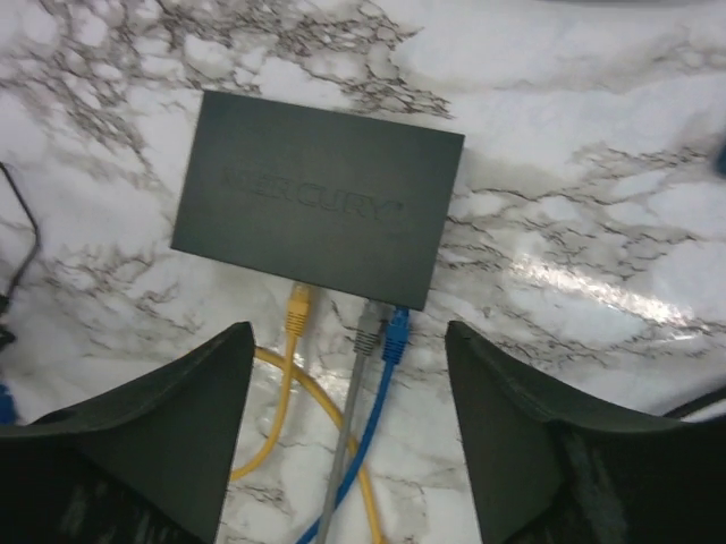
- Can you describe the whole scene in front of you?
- A flat, dark rectangular network device lies on a white surface with grey and brown marbling, with yellow, grey and blue cables plugged into one side. My two dark gripper fingers reach in from the bottom of the view, on either side of the cables. Parts of other dark and blue items show at the edges of the view.
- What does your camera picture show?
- It shows a dark network box with several coloured cables plugged into it, lying on a marbled surface beyond my gripper fingers.
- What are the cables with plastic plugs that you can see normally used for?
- Connecting devices to a network
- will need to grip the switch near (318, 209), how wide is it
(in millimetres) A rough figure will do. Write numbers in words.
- ninety-seven millimetres
